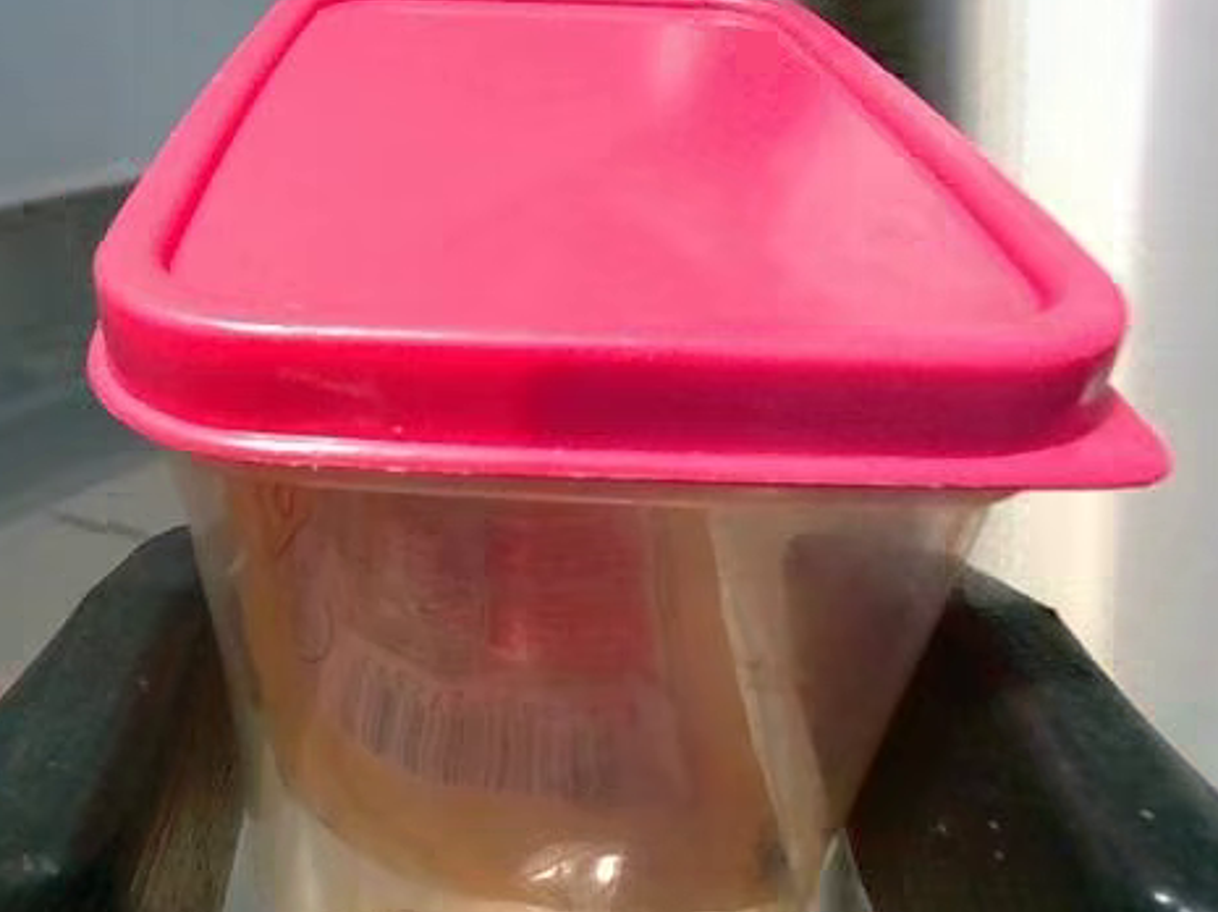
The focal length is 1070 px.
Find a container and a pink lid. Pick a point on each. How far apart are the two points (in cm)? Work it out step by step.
Container: pixel (595, 360), depth ≈ 5.5 cm
Pink lid: pixel (491, 229), depth ≈ 6.8 cm
Gap in the image plane ≈ 1.1 cm
Depth gap = 6.8 − 5.5 = 1.3 cm
Distance = √(gap in the image plane² + depth gap²) = √(1.1² + 1.3²) = 1.7 cm
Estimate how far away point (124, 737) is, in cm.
6.4
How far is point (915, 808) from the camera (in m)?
0.076
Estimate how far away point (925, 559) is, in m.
0.065
